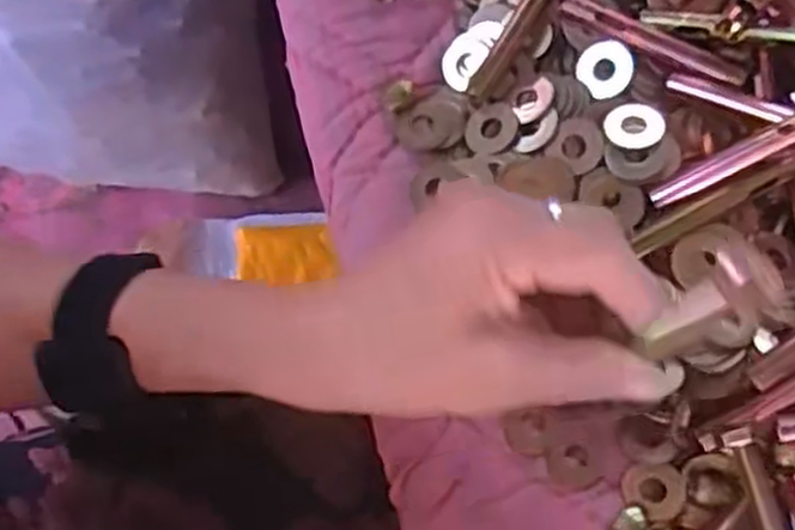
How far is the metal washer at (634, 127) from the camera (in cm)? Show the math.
Opposite edges: (602, 126), (667, 127)
Physical size ≈ 2.8 cm
Apparent size = sqrt((667 - 602)^2 + (127 - 126)^2) = 65 px
Focal length ≈ 900 px
Distance from the camera = focal length * physical size / apparent size = 900 * 2.8 / 65 = 38.8 cm
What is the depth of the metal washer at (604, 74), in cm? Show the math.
Opposite edges: (604, 40), (604, 100)
Physical size ≈ 2.7 cm
Apparent size = 100 - 40 = 60 px
Distance from the camera = focal length * physical size / apparent size = 900 * 2.7 / 60 = 40.5 cm
